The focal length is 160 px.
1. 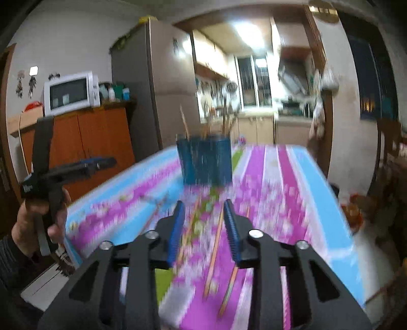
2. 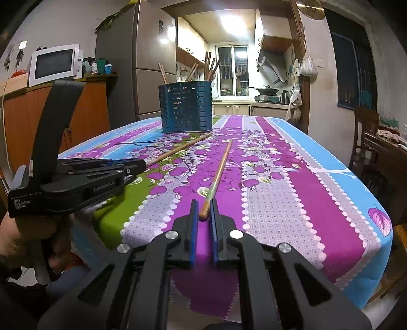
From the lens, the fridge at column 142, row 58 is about 0.87 m away.
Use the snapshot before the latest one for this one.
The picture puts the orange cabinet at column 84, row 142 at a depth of 0.76 m.
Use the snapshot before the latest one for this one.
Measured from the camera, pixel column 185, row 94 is 1.25 m away.
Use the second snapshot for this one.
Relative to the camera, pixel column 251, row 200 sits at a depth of 0.14 m.
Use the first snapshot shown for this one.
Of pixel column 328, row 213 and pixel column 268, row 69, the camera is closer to pixel column 328, row 213.
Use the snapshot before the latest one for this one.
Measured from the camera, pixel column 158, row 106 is 1.01 m away.
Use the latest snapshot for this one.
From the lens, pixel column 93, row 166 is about 0.16 m away.
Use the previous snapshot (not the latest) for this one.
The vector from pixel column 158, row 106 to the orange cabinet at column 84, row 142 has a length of 0.57 m.
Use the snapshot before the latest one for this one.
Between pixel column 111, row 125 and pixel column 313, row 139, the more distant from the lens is pixel column 313, row 139.
